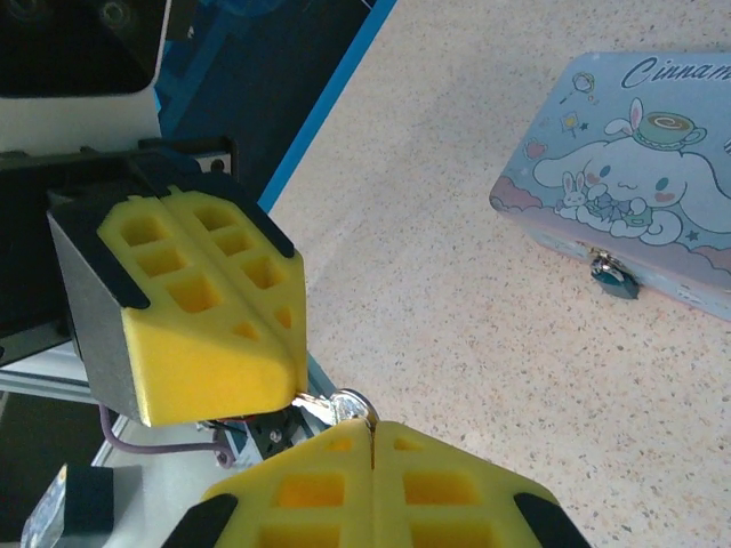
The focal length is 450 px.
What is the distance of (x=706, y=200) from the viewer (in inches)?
9.09

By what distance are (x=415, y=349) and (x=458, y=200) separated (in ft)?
0.52

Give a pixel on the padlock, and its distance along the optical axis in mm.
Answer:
(616, 280), 292 mm

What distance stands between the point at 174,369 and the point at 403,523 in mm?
64

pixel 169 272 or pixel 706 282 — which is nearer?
pixel 169 272

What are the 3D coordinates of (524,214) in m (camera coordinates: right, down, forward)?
(0.107, -0.044, 0.304)

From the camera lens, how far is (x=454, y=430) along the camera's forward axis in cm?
36.7

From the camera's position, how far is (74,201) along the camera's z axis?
10.8 cm

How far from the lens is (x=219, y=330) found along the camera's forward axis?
9.9 centimetres

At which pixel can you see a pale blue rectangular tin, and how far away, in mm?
(640, 194), 256 mm

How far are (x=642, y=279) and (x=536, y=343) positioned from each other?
9.1 cm

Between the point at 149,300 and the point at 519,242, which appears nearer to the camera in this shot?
the point at 149,300

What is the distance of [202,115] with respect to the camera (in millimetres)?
700

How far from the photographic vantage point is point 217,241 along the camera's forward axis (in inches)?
4.63

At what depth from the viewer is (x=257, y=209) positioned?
0.13m

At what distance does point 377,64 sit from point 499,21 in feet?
0.69

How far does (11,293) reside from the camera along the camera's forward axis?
0.12 meters

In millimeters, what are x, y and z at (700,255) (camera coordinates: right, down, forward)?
(169, -12, 224)

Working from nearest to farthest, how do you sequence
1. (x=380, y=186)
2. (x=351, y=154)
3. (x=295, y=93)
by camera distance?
(x=380, y=186)
(x=351, y=154)
(x=295, y=93)
